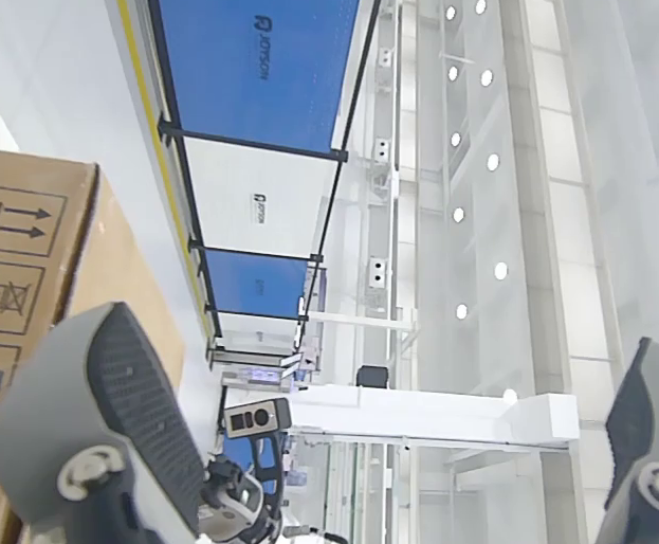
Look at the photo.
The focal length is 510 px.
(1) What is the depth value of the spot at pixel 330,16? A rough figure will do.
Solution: 252 centimetres
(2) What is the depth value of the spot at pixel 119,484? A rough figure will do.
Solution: 8 centimetres
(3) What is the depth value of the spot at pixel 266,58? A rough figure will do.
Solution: 279 centimetres
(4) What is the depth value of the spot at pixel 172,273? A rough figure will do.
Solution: 406 centimetres
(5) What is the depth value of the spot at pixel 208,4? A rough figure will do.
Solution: 256 centimetres
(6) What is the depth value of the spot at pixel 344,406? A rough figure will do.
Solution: 568 centimetres
